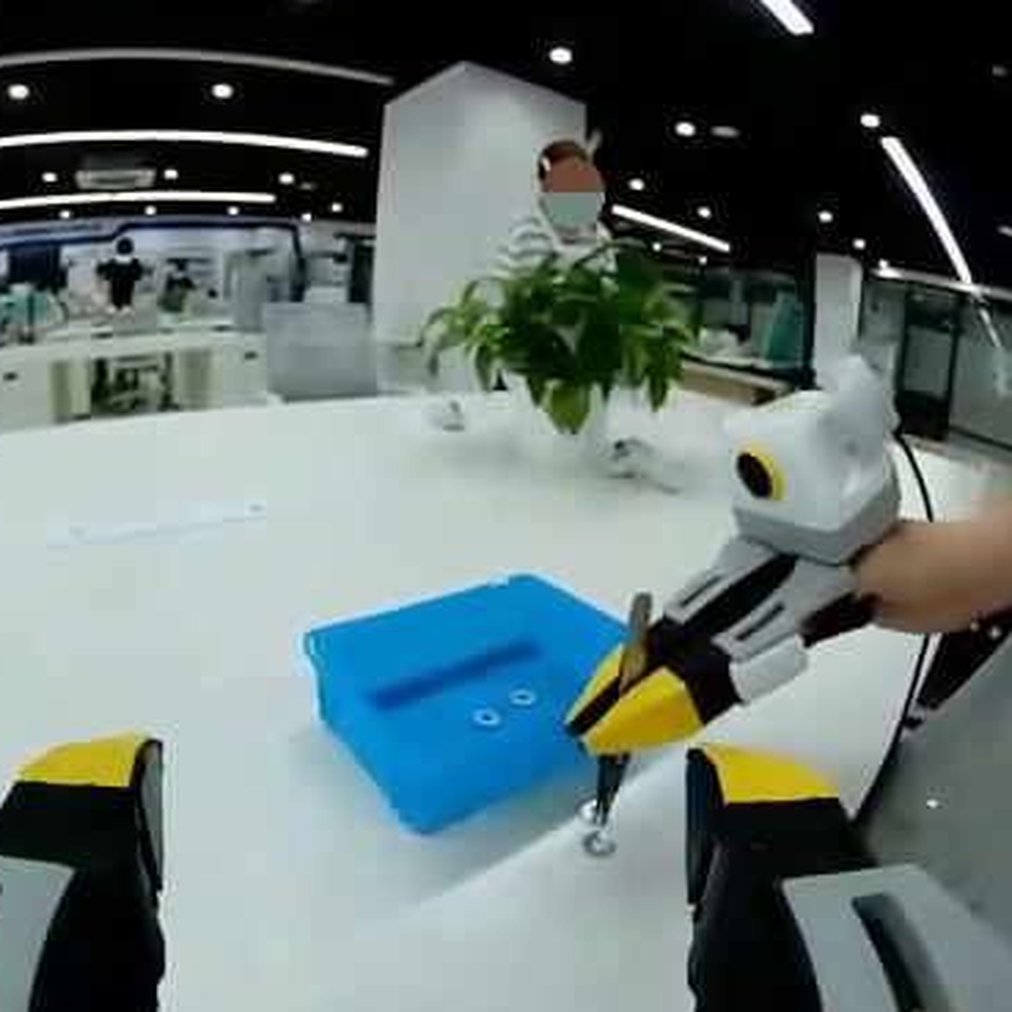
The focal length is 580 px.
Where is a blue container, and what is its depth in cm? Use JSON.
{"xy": [449, 694], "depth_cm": 33.3}
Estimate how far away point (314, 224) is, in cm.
499.5
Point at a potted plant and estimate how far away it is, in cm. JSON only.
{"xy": [584, 328], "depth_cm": 71.5}
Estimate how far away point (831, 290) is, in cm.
460.7
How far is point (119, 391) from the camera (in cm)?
407.1
